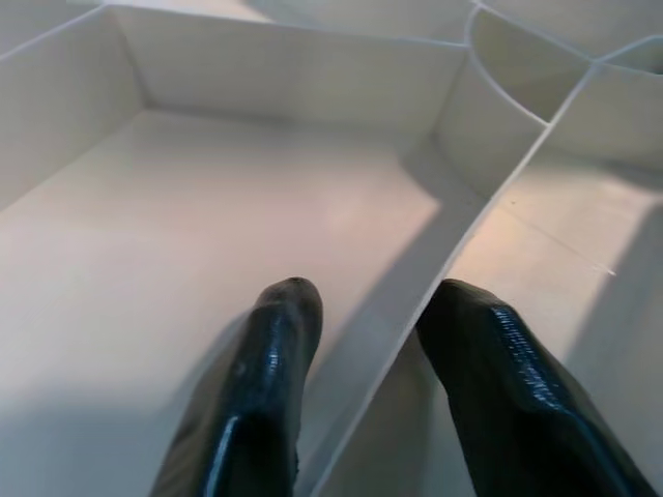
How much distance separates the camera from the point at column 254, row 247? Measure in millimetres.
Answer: 125mm.
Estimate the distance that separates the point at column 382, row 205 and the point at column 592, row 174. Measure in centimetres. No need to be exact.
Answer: 8cm.
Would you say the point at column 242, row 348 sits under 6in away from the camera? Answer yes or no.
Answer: Yes.
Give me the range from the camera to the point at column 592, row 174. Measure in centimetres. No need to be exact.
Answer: 15cm.
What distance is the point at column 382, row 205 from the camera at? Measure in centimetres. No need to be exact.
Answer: 14cm.
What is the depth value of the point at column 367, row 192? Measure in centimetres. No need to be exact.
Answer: 14cm.
